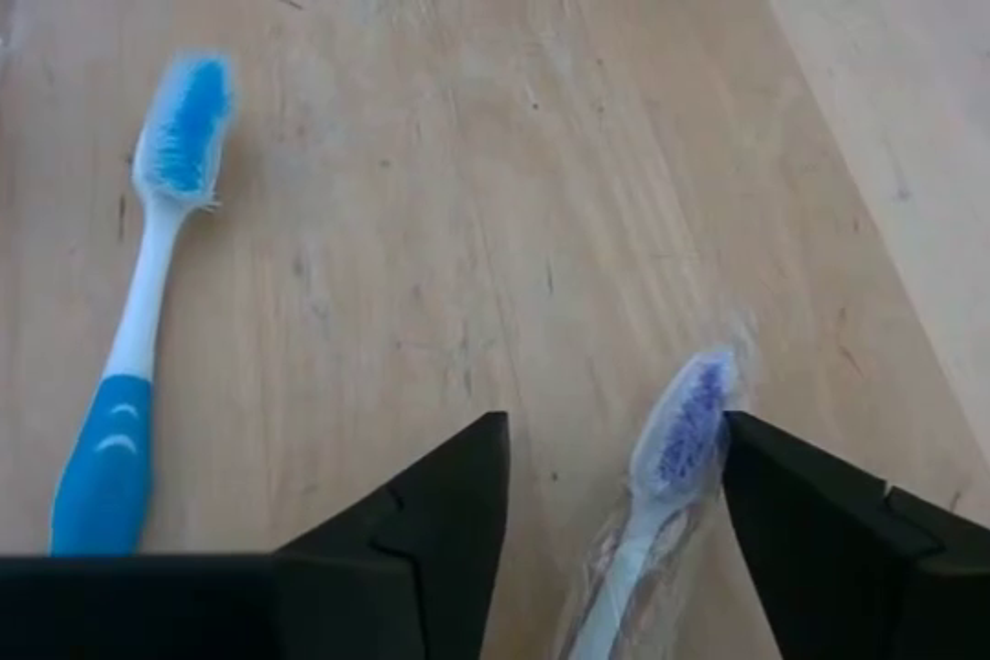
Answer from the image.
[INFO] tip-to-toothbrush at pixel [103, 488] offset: 8.4 cm left, 0.2 cm down, 1.6 cm back
